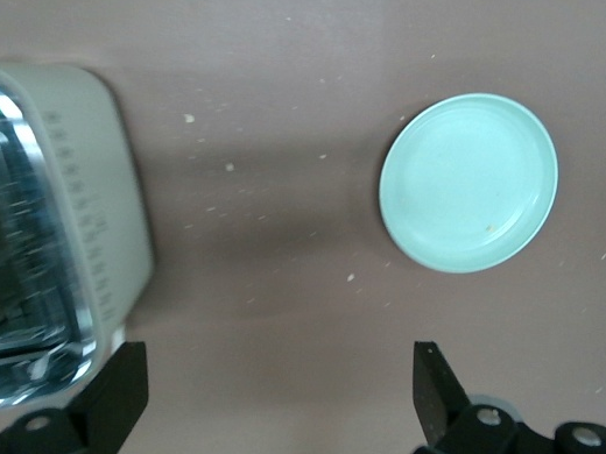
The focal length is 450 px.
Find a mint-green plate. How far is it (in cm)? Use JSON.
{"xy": [467, 184], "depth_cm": 50.2}
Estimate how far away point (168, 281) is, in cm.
50.7
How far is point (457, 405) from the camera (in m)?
0.11
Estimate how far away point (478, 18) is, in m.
0.47
